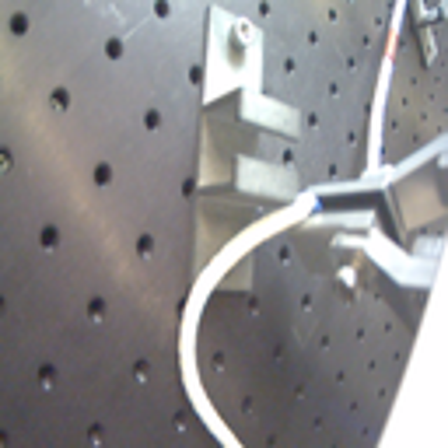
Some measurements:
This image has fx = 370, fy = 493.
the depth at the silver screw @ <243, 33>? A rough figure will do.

About 0.15 m.

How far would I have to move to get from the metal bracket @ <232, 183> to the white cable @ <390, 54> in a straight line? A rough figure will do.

About 0.16 m.

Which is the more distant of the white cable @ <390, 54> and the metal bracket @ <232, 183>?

The white cable.

